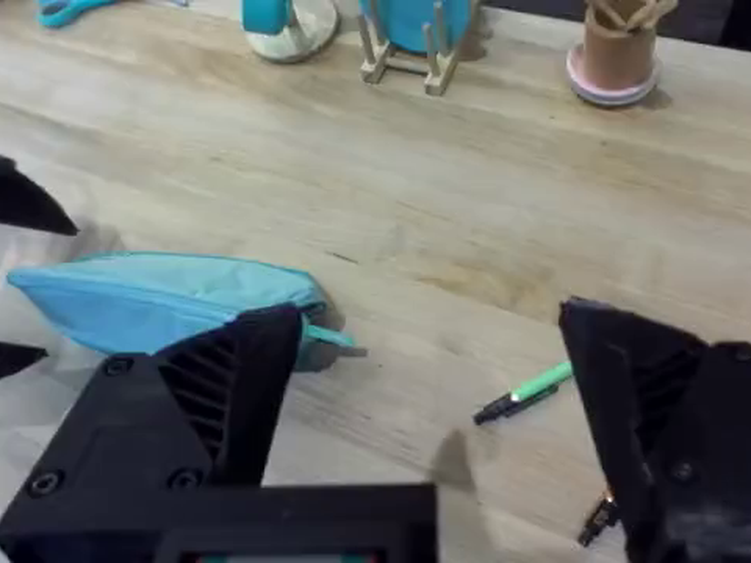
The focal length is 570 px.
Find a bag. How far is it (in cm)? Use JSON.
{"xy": [127, 302], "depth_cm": 40.1}
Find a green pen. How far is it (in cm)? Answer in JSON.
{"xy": [537, 388], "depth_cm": 40.6}
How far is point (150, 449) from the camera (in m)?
0.117
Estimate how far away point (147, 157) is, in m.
0.566
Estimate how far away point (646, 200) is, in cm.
47.0
